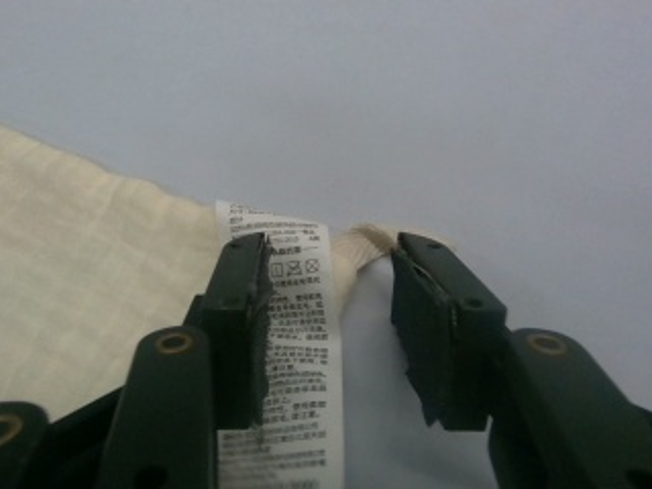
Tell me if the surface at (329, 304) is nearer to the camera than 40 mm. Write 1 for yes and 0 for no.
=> 0
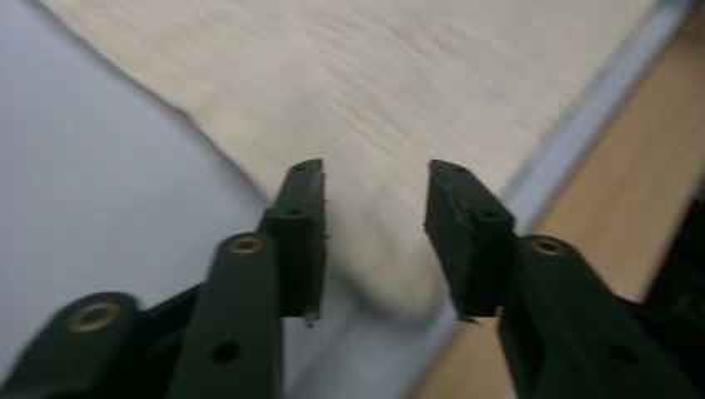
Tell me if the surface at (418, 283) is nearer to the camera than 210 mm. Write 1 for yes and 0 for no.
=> 1
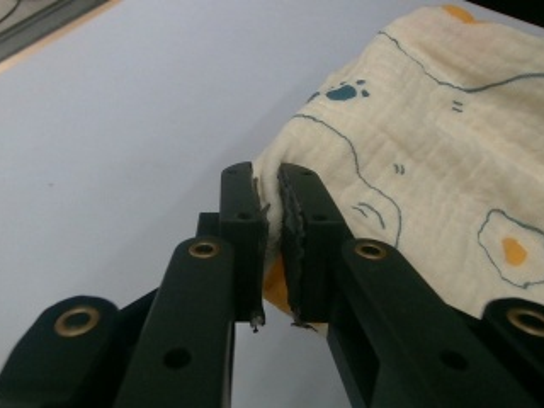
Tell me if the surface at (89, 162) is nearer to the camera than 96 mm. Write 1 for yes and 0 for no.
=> 0
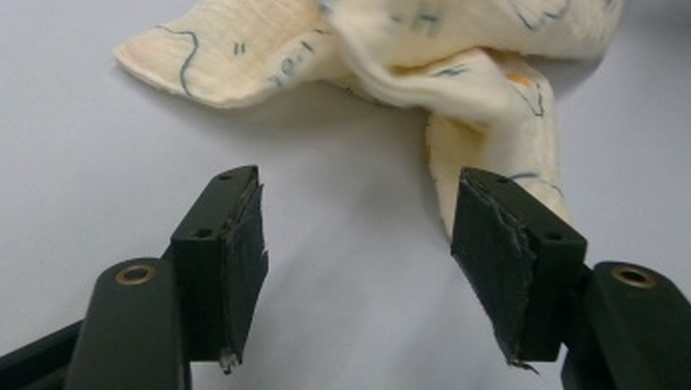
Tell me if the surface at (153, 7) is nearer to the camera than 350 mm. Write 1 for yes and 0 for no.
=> 1
